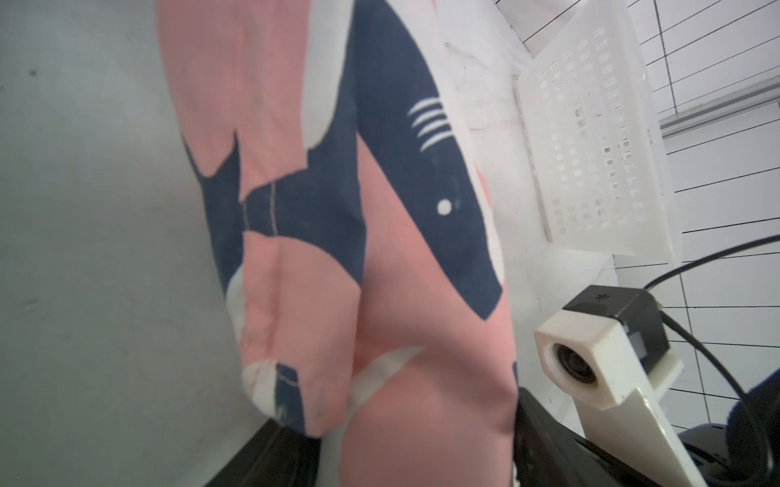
With respect to the fingers, the white basket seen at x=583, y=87 is located on the right.
In my own camera frame, to point at the white basket I have to go up.
Moving straight along its axis, the tool tip reaches the level of the white basket after 336 mm.
